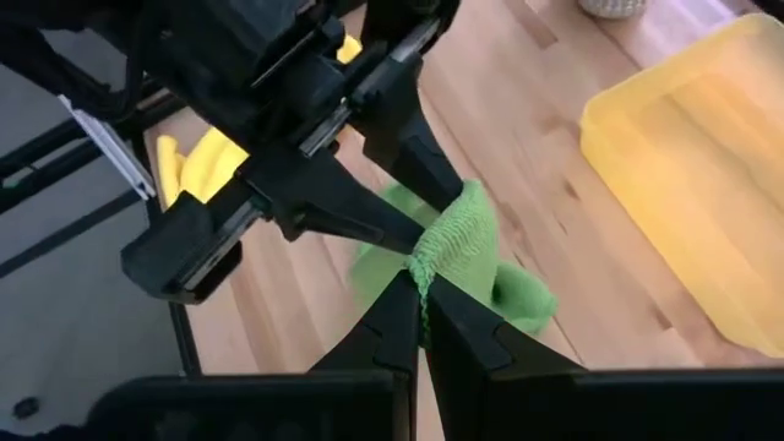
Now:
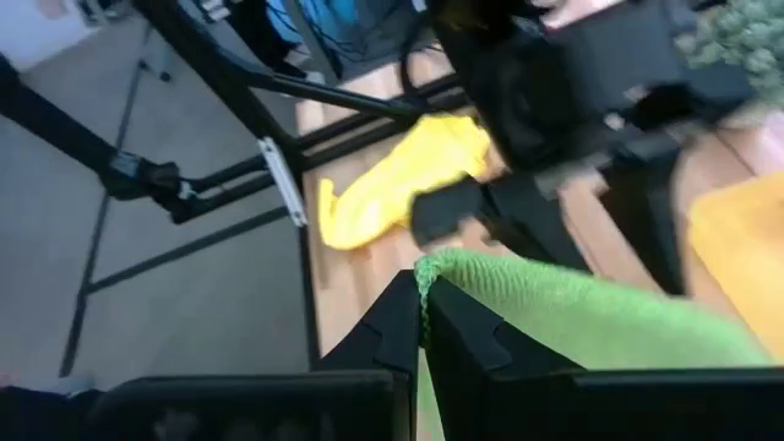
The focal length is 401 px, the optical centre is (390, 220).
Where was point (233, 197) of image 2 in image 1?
[54, 178]
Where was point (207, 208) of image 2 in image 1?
[22, 196]
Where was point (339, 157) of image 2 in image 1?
[184, 106]
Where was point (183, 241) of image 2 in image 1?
[50, 233]
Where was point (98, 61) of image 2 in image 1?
out of view
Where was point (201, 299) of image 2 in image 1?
[88, 294]
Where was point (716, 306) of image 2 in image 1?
[613, 220]
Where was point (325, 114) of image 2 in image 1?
hidden
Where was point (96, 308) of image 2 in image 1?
out of view
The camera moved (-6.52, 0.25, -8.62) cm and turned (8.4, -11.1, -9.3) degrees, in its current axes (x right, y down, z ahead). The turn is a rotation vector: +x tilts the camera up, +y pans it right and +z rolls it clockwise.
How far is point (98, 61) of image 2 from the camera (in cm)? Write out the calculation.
Same point in image 1: out of view, so can't triangulate
Depth ≈ 336.2 cm
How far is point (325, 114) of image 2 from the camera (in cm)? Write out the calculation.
Same point in image 1: hidden, so can't triangulate
Depth ≈ 77.3 cm
